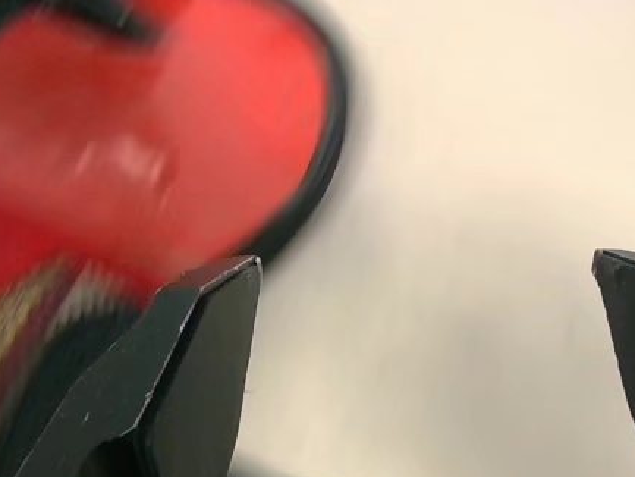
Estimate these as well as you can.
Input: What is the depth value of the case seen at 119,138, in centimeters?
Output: It's roughly 23.8 cm from the lens.
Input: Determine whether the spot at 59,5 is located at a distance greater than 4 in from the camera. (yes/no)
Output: Yes.
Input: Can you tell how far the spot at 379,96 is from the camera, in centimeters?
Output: 25.6 cm.
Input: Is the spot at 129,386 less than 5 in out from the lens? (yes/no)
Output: Yes.
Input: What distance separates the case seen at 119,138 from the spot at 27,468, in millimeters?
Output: roughly 196 mm
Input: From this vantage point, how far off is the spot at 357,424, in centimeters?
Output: Roughly 18.5 cm from the viewpoint.
